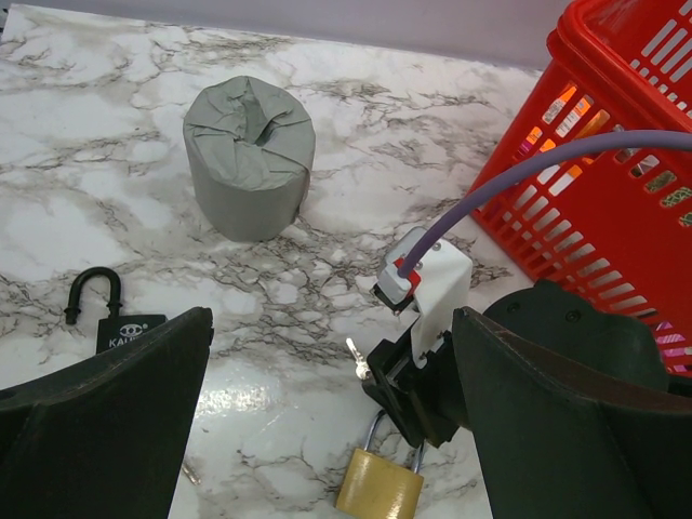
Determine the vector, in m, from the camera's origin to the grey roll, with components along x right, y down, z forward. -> (-0.079, -0.105, 0.337)
